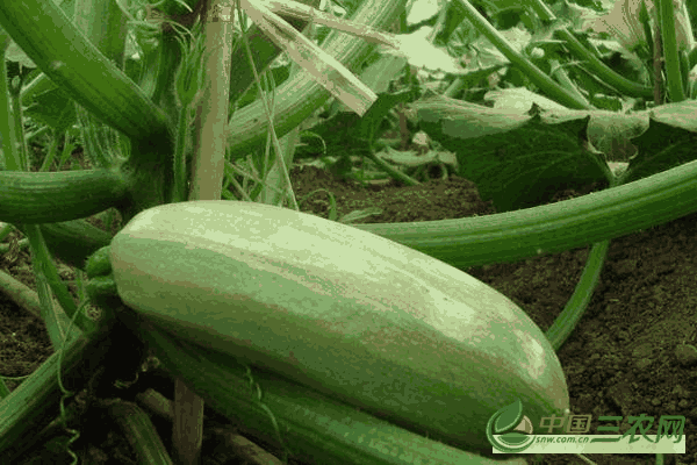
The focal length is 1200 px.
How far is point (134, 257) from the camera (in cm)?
58.5
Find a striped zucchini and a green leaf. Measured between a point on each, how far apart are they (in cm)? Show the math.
Striped zucchini: pixel (340, 313), depth ≈ 54.1 cm
Green leaf: pixel (514, 151), depth ≈ 88.6 cm
Offset across the image ≈ 15.8 cm
Depth offset = 88.6 - 54.1 = 34.5 cm
Distance = √(offset across the image² + depth offset²) = √(15.8² + 34.5²) = 37.9 cm
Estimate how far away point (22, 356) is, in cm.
84.6
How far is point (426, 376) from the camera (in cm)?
53.4
